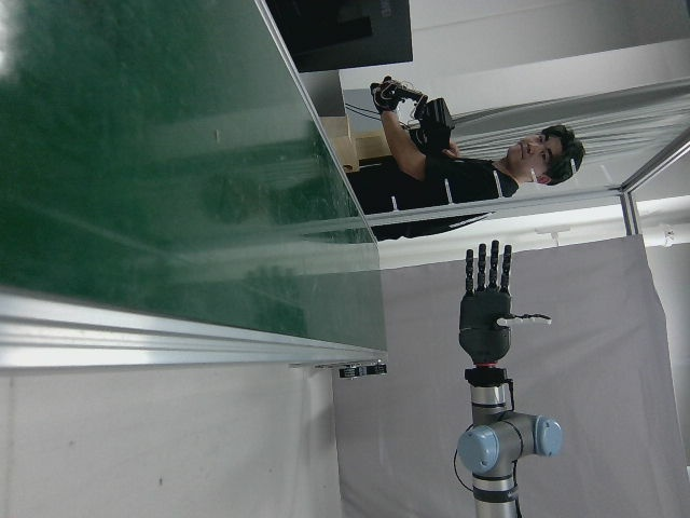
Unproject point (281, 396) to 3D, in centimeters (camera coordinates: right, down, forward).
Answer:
(-13.4, 28.4, 102.7)

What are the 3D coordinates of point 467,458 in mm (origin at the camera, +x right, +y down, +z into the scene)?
(231, 381, 953)

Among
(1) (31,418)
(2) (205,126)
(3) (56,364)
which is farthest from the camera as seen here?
(1) (31,418)

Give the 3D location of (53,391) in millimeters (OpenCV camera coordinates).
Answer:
(-250, 112, 423)

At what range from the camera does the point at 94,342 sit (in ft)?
0.601

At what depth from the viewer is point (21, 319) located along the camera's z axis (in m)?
0.155

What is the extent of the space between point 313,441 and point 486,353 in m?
0.487

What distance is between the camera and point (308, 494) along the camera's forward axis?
113.2 cm

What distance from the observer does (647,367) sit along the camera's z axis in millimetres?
1379

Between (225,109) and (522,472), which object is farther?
(522,472)

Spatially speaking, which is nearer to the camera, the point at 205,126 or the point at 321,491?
the point at 205,126

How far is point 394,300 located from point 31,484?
1.214 metres

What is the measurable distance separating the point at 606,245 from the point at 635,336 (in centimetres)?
26.8

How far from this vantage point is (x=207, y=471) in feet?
2.216

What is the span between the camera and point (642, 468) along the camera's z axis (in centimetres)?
133.3

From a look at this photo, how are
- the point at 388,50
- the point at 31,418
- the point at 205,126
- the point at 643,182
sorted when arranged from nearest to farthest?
the point at 205,126, the point at 31,418, the point at 388,50, the point at 643,182

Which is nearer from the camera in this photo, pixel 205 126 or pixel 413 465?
pixel 205 126

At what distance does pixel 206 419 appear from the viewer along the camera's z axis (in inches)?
27.29

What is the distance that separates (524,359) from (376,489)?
1.864ft

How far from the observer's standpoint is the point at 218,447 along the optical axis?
2.351ft

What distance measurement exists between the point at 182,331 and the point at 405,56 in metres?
1.122

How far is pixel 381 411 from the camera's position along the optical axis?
4.869 feet

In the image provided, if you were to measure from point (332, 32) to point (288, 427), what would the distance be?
0.838 metres
